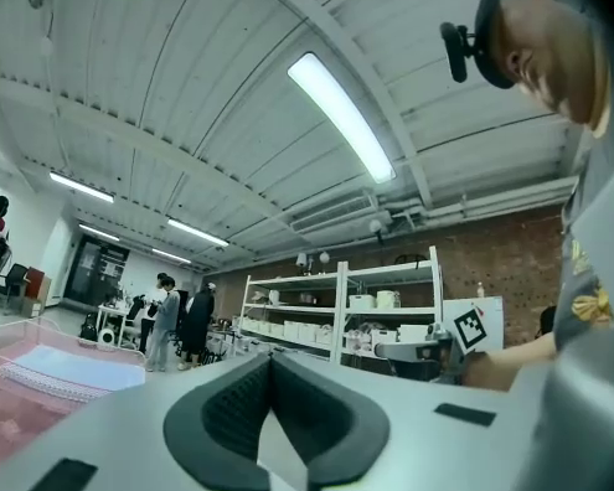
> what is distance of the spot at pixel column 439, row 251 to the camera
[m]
2.180 m
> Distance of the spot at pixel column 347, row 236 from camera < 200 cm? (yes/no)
no
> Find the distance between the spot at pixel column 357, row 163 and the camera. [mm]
2003 mm
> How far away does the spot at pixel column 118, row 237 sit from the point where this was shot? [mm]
3380 mm
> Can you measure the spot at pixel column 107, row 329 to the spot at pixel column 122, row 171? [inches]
107.0 in
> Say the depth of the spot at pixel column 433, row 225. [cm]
216.3 cm
